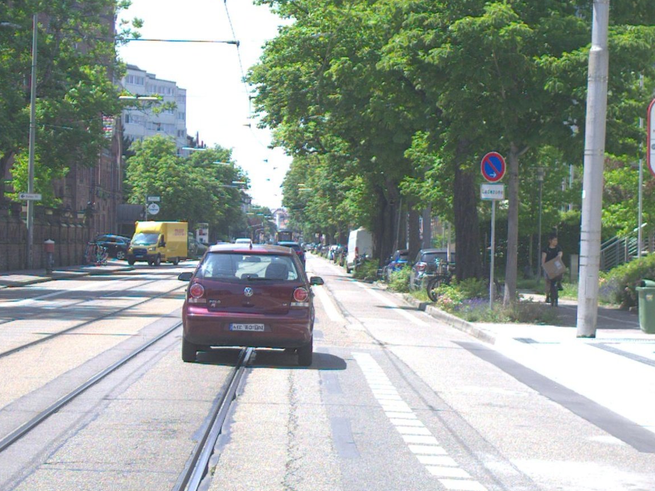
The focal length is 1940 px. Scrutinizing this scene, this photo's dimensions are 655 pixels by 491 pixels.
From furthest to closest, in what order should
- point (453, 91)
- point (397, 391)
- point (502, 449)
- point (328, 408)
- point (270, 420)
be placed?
point (453, 91), point (397, 391), point (328, 408), point (270, 420), point (502, 449)

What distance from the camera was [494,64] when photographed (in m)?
39.8

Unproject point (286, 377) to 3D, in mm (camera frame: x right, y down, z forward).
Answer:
(-467, 1475, 21846)

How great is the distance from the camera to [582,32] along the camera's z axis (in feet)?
129

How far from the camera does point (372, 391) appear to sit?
19.9 meters

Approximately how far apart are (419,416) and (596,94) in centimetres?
2180

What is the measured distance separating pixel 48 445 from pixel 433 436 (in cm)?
324

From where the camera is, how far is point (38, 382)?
65.5ft

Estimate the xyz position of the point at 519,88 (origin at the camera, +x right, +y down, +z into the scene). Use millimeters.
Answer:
(3862, -3139, 39314)

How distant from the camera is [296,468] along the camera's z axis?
12930 millimetres

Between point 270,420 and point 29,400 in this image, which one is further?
point 29,400

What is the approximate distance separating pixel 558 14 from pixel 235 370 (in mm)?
20473

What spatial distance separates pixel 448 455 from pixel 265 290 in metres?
8.87

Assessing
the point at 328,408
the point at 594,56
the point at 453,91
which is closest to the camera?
the point at 328,408

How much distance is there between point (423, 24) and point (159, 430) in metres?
32.3

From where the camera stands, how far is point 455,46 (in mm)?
39267

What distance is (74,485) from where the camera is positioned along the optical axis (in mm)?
11742

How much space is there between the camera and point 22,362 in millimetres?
22773

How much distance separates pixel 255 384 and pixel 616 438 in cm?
492

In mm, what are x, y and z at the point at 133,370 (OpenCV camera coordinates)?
(-2237, 1427, 22277)

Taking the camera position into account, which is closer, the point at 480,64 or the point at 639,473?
the point at 639,473

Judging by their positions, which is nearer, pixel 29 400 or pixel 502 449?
pixel 502 449

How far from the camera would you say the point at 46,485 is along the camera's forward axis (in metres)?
11.6
